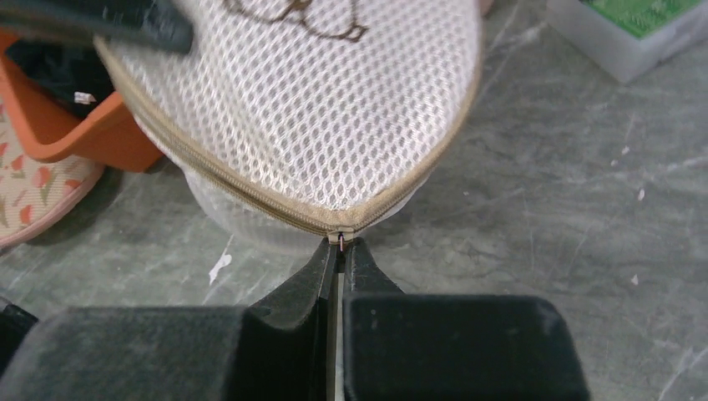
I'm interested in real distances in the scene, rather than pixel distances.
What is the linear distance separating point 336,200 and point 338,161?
0.60 inches

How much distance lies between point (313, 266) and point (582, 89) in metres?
0.322

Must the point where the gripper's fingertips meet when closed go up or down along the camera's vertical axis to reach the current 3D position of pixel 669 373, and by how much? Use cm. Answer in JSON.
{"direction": "down", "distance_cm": 9.3}

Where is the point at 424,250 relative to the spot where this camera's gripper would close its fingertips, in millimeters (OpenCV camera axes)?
(60, 24, 156)

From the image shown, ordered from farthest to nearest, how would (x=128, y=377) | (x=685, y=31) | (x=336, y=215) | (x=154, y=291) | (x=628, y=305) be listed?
(x=154, y=291) > (x=685, y=31) > (x=628, y=305) > (x=336, y=215) > (x=128, y=377)

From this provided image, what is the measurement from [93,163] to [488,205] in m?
0.442

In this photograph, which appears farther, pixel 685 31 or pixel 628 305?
pixel 685 31

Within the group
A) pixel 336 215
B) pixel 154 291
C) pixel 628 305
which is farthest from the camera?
pixel 154 291

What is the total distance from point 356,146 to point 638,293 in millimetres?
239

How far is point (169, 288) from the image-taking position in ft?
1.196

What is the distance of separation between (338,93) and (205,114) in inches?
2.10

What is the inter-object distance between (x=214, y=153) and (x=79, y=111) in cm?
42.3

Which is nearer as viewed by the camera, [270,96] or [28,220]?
[270,96]

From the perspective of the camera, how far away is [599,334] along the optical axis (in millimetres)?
248

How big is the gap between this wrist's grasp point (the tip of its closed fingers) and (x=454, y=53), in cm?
9.5

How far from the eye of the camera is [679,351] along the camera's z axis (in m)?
0.232

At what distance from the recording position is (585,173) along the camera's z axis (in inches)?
11.46

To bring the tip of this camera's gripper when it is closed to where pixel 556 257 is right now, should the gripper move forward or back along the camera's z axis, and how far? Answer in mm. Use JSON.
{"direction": "forward", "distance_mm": 125}

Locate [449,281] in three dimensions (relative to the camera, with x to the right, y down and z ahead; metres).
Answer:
(0.071, 0.066, 0.290)

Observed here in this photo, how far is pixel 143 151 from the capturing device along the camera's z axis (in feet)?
1.336

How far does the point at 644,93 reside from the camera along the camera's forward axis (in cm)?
30.2

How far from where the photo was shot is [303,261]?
333 mm

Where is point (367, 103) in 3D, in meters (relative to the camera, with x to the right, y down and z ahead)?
(0.003, -0.039, 0.149)

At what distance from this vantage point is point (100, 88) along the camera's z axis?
415mm

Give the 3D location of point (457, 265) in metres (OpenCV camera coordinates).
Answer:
(0.079, 0.054, 0.293)

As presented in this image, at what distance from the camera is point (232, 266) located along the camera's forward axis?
353 millimetres
